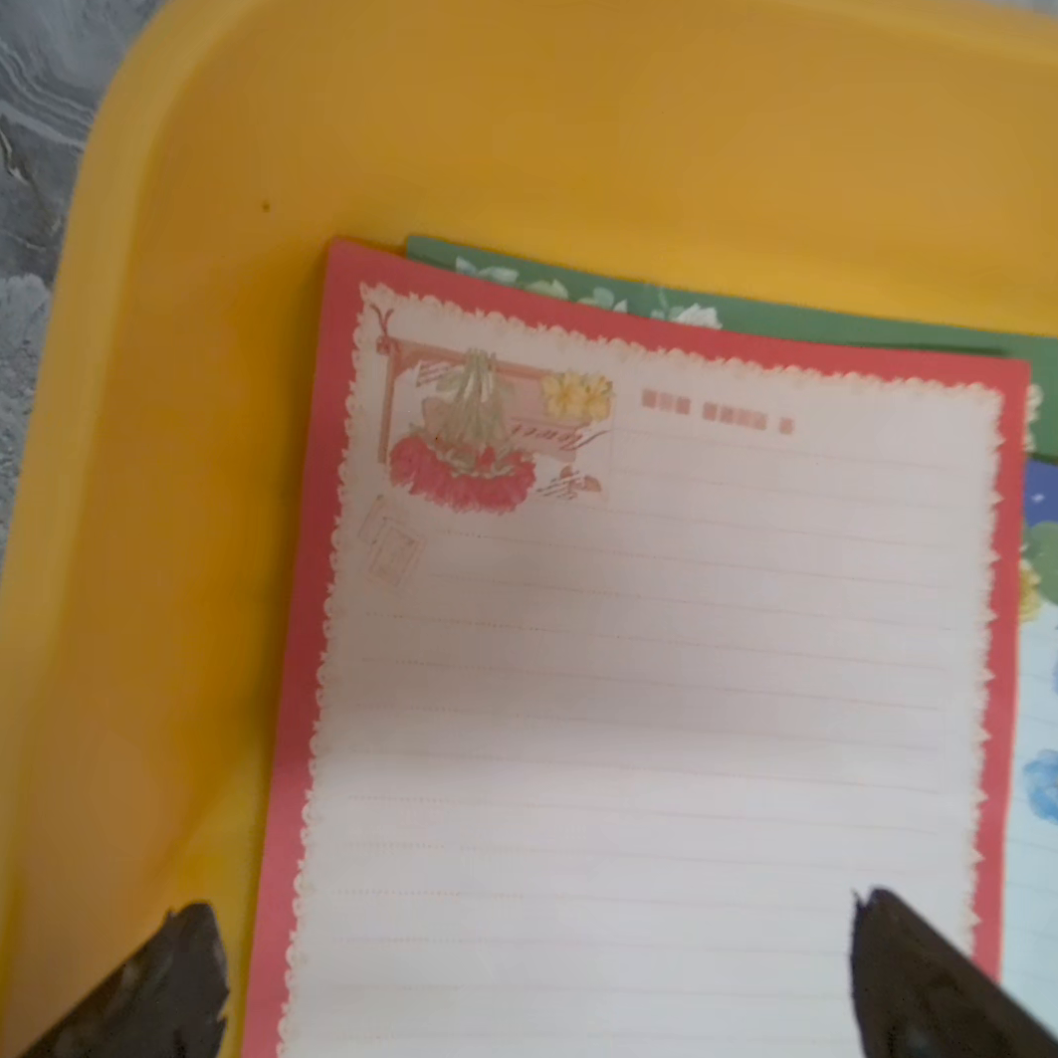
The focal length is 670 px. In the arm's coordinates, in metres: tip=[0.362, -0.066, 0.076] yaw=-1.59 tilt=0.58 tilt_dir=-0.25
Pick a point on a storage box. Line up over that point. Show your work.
Storage box: pixel (531, 118)
Spot straight below the gripper: (503, 814)
Gap right in the picture ≈ 0.001 m
Gap up in the picture ≈ 0.123 m
Picture right, in the arm's axes = (cos(yaw), sin(yaw)) = (cos(-1.59), sin(-1.59)) = (-0.019, -1.000)
Picture up, in the arm's axes = (-sin(yaw), cos(yaw)) = (1.000, -0.019)
Move = gap right · picture right + gap up · picture up = 0.001 · (-0.019, -1.000) + 0.123 · (1.000, -0.019) = (0.123, -0.003) m
New position = tip + move = (0.362, -0.066) + (0.123, -0.003) = (0.485, -0.069) m
Length of the move = √(0.123² + (-0.003)²) = 0.123 m
Lined up before moving (within 0.02 m)? 0.123 ≥ 0.02, so no
